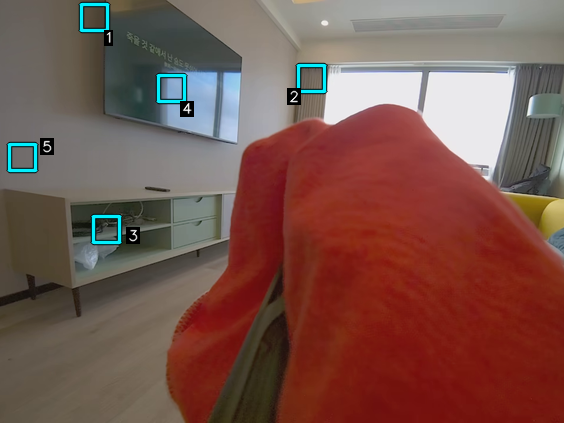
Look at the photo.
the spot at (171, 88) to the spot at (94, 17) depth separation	0.38 m
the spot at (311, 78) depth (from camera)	3.53 m
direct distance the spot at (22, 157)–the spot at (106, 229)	0.45 m
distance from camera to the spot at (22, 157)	1.30 m
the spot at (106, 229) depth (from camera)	1.42 m
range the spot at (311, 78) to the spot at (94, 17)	2.51 m
